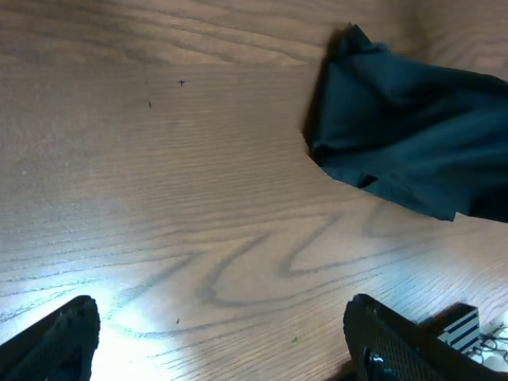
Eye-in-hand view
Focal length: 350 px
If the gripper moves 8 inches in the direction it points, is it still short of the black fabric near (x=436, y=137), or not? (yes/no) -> Yes.
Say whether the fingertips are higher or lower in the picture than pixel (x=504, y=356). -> In the picture, the fingertips appear higher than pixel (x=504, y=356).
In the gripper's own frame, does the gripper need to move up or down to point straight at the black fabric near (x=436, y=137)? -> It's down.
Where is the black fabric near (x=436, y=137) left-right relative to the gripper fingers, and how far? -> About 9.3 inches right.
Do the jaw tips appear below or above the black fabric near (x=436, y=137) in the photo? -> In the photo, the jaw tips are below the black fabric near (x=436, y=137).
